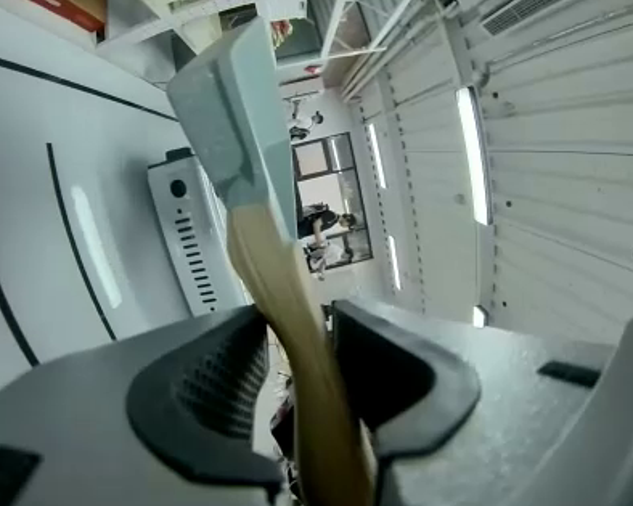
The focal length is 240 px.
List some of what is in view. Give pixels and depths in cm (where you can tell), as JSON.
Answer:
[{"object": "pan", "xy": [238, 129]}, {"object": "handle", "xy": [304, 376], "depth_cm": 9.8}]

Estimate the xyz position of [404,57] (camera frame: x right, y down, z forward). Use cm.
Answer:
(136.1, -278.5, 267.6)

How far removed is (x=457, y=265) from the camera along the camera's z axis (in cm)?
331.0

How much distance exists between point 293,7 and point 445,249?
3.637 m

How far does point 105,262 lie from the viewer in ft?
0.623

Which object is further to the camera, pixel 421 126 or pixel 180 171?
pixel 421 126

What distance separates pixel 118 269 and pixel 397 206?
4.564m

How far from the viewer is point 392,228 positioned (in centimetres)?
464.6

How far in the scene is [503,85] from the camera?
149.0 cm

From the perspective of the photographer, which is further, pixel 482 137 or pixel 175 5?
pixel 482 137

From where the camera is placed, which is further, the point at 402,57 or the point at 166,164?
the point at 402,57

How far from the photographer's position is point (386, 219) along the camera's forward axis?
15.434ft

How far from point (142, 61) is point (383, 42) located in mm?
2812

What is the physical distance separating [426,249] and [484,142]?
8.754 ft

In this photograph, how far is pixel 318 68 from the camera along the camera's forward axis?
1860 millimetres

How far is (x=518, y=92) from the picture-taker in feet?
4.549

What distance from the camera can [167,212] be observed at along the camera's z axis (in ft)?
0.859

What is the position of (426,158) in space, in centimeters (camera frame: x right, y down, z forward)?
(168.4, -135.3, 326.6)
